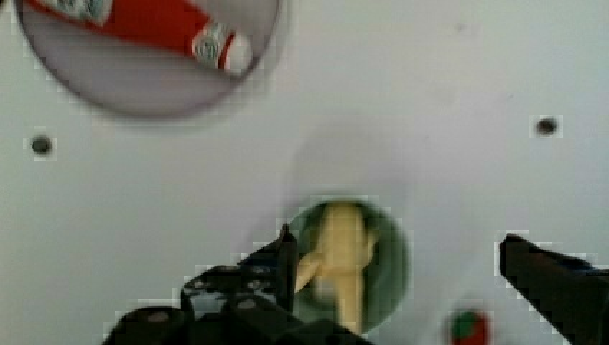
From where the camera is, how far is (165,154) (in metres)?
0.428

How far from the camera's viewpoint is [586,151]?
0.423 metres

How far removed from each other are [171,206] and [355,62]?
226mm

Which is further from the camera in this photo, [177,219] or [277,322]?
[177,219]

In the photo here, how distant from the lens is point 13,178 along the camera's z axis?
42.9 cm

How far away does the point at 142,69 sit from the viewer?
0.420 m

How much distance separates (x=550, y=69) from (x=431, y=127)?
4.91 inches

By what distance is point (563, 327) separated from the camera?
131 millimetres

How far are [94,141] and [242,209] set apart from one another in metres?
0.156

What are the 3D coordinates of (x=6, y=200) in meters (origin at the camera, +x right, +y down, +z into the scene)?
(-0.295, 0.032, 0.429)

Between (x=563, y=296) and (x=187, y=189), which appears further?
(x=187, y=189)

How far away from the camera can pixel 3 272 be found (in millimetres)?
430

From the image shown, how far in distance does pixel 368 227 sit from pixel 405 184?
55 mm

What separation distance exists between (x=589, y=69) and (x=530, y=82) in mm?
57

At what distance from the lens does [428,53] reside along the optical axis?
1.400 ft

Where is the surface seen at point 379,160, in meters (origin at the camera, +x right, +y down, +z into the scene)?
(0.066, -0.007, 0.426)

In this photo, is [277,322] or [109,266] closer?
[277,322]

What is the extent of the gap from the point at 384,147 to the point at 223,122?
15.7 centimetres

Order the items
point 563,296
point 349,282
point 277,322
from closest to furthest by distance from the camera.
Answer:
1. point 277,322
2. point 563,296
3. point 349,282

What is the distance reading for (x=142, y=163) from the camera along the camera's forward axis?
0.428 metres

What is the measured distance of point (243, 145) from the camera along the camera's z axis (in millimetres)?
427

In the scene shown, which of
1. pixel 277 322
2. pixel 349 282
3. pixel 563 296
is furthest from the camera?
pixel 349 282

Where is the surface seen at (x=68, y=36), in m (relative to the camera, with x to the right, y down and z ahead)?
(-0.228, -0.123, 0.418)
